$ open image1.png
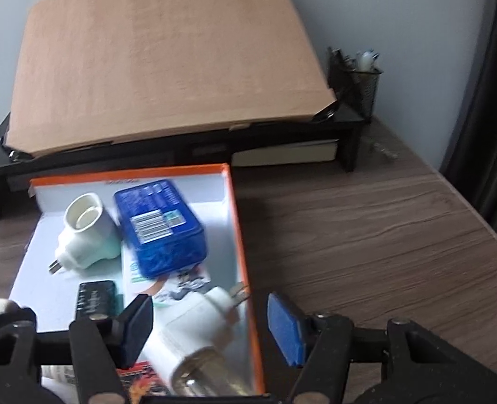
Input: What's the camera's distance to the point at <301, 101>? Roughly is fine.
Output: About 39 cm
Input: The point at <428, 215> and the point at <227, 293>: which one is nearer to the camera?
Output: The point at <227, 293>
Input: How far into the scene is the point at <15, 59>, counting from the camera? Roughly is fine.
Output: About 44 cm
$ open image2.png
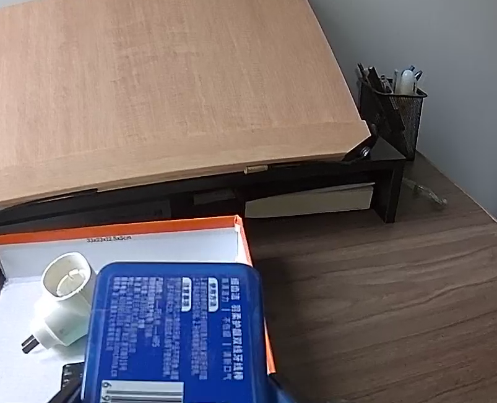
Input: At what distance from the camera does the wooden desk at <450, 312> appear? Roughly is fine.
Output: About 38 cm
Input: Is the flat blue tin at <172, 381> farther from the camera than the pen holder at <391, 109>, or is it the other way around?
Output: The pen holder
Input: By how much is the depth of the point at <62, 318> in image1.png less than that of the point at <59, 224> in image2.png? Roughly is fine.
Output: 13 cm
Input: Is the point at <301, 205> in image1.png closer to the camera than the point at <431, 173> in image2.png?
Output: Yes
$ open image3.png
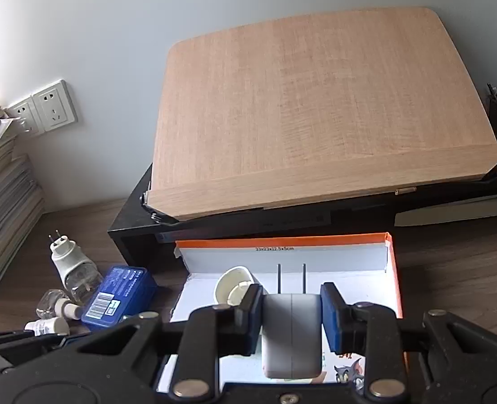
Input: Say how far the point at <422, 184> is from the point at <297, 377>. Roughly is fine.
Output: About 24 cm
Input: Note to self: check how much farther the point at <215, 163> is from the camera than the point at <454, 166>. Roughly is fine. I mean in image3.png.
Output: About 8 cm
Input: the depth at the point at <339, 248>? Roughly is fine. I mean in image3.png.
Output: About 32 cm
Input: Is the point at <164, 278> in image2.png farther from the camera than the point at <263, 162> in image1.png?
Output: No
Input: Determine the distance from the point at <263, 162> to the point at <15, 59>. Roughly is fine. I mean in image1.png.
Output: About 43 cm
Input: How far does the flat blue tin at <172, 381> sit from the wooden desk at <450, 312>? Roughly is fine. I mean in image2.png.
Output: About 33 cm
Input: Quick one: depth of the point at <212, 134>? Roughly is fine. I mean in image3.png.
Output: About 38 cm
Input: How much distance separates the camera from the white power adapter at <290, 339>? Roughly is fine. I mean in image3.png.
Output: About 13 cm
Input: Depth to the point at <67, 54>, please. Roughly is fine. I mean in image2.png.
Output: About 45 cm
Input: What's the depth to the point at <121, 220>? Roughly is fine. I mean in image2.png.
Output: About 44 cm
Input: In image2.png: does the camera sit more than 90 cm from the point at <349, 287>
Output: No
